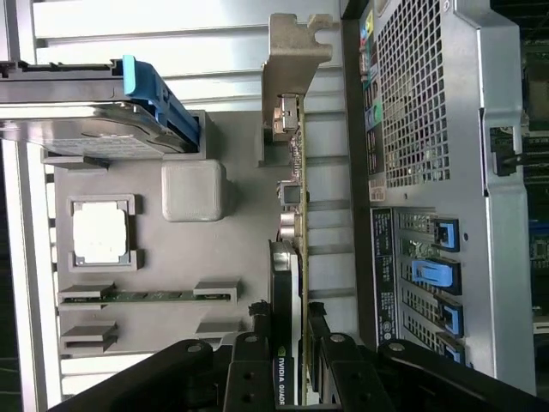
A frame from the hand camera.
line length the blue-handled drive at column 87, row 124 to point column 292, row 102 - 101 millimetres.
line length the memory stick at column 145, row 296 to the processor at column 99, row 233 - 65 millimetres.
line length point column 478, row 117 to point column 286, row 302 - 109 millimetres.
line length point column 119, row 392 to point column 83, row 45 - 322 millimetres.
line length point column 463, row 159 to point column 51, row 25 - 351 millimetres.
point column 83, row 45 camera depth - 300 millimetres.
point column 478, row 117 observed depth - 136 millimetres.
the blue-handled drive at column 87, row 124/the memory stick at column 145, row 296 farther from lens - The memory stick.
